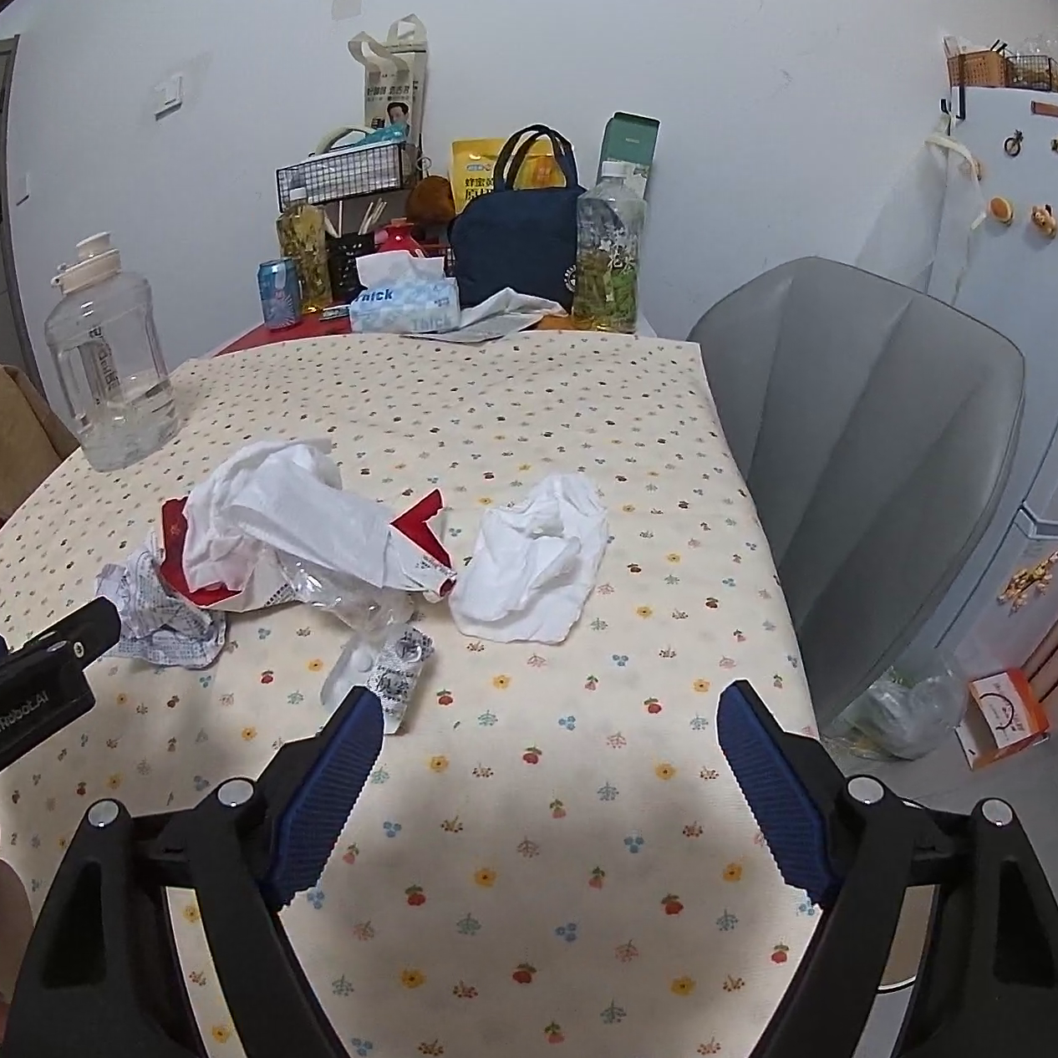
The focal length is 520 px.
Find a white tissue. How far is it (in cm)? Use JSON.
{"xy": [528, 582], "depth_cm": 24.3}
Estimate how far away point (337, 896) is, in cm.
14.1
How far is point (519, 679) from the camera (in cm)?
22.1
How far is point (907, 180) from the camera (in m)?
0.690
